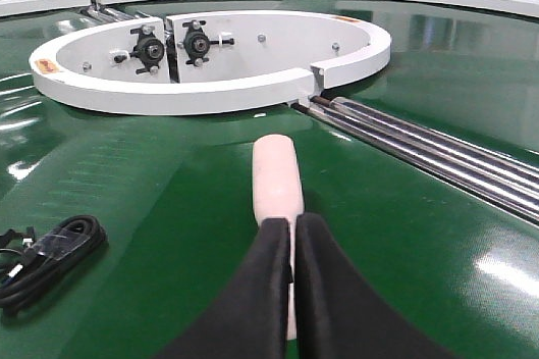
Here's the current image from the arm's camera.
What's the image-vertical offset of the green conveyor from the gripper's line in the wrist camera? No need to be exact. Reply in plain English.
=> Aligning the fingers with the green conveyor, as seen in the wrist camera, takes a vertical move of 17 cm down.
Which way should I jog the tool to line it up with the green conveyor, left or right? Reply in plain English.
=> Measured against the claw, the green conveyor lies right.
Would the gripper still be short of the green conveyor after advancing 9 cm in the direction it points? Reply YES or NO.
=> YES.
